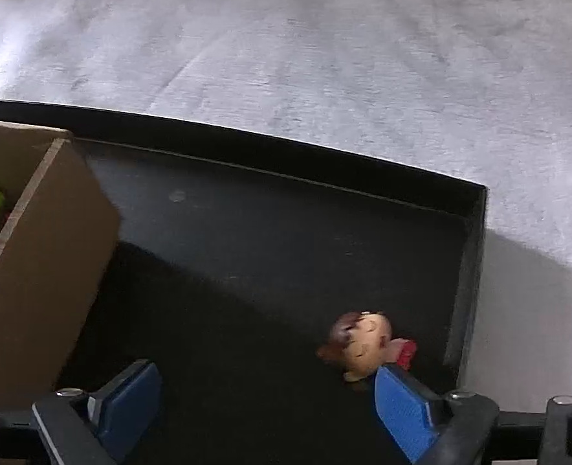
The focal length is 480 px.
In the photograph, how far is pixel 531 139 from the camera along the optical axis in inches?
12.59

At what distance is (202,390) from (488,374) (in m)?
0.156

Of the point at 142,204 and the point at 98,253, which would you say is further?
the point at 142,204

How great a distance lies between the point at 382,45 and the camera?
383 millimetres

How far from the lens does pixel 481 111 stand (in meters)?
0.338

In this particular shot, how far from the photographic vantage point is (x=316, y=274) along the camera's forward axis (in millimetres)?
276

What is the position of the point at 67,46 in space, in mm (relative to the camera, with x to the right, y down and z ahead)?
(-217, -191, 425)

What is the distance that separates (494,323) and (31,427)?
24.4 cm

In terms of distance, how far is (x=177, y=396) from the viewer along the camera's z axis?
242 millimetres

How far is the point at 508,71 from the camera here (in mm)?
358

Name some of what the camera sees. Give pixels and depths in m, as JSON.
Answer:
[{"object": "small brown-haired figurine", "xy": [362, 345], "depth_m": 0.225}, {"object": "tray floor", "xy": [252, 267], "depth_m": 0.281}, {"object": "box", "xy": [39, 273], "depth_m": 0.207}]

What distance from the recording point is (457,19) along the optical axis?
39.7 centimetres

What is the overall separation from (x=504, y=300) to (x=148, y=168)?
0.810 feet

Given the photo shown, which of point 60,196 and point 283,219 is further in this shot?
point 283,219

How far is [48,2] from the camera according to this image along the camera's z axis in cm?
47.7

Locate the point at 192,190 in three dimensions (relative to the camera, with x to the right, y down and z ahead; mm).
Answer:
(-61, -28, 312)

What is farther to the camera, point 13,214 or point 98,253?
point 98,253

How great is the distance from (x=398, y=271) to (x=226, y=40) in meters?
0.261
